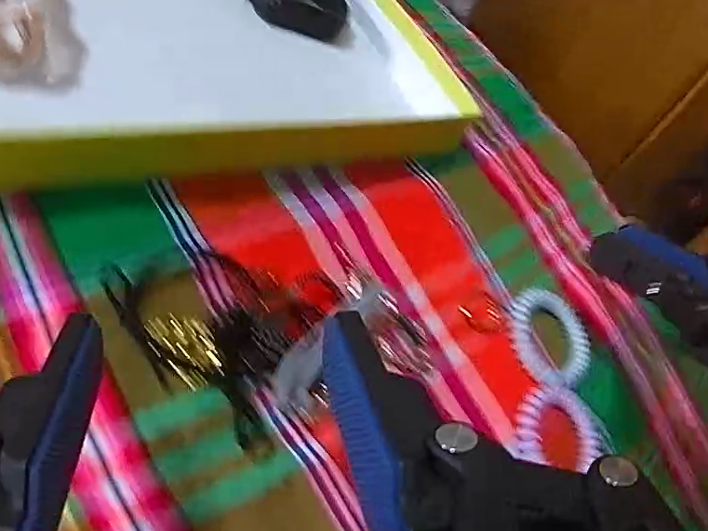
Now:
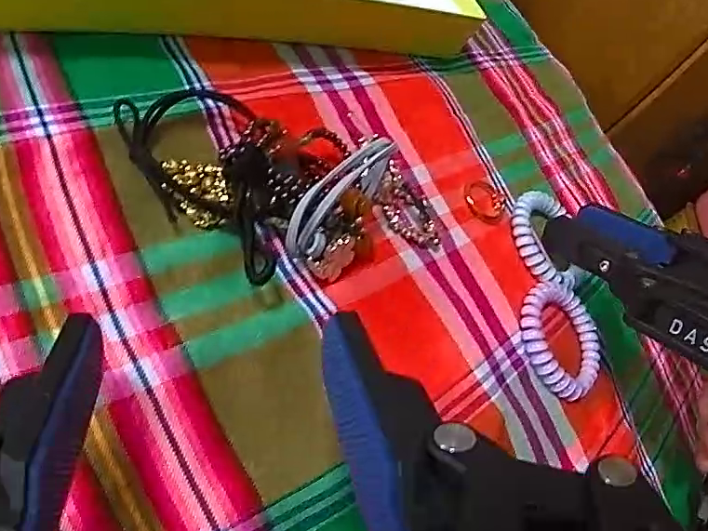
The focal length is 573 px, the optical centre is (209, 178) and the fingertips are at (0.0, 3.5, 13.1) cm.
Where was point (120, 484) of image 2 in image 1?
out of view
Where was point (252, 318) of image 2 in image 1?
[245, 472]
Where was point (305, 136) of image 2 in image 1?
[296, 281]
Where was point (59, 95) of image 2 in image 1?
[48, 262]
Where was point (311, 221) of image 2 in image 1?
[301, 377]
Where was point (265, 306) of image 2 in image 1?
[257, 459]
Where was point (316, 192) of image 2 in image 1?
[306, 343]
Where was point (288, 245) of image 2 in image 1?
[279, 399]
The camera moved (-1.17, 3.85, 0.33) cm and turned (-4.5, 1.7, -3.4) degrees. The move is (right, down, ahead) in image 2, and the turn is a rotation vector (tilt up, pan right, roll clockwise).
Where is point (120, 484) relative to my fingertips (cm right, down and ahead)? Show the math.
Same point in image 1: out of view, so can't triangulate
Depth by eye ≈ 12.9 cm
Right of the camera ≈ -2.3 cm
Down from the camera ≈ 7.7 cm
Offset = (right, down, depth) − fingertips = (-2.3, 7.7, 12.9) − (0.0, 3.5, 13.1) = (-2.3, 4.2, -0.2) cm
Between the fingers? no
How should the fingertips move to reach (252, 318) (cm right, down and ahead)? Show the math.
Same point in image 1: (245, 472)
Lens distortion: too large to triangulate
Depth by eye ≈ 16.8 cm
Right of the camera = (x − centre x) × depth ÷ focal length = (252 − 209) × 16.8 ÷ 573 = 1.3 cm
Down from the camera = (y − centre y) × depth ÷ focal length = (318 − 178) × 16.8 ÷ 573 = 4.1 cm
Offset = (right, down, depth) − fingertips = (1.3, 4.1, 16.8) − (0.0, 3.5, 13.1) = (1.3, 0.6, 3.7) cm
Between the fingers? no
